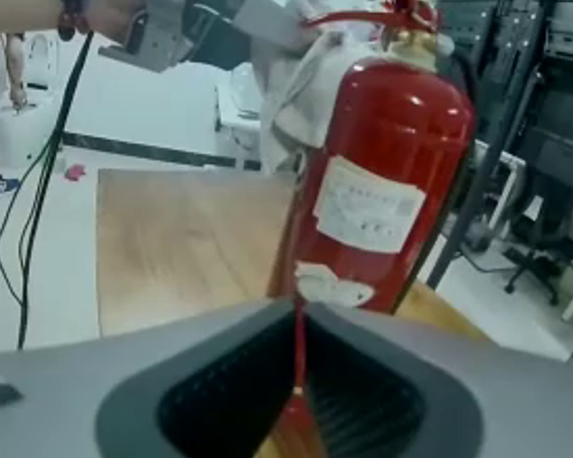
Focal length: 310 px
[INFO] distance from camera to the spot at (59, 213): 64.7 inches
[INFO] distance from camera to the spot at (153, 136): 94.5 inches
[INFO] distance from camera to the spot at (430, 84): 7.3 inches
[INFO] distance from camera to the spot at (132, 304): 18.0 inches
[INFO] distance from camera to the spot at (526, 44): 28.0 inches
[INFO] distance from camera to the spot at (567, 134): 28.9 inches
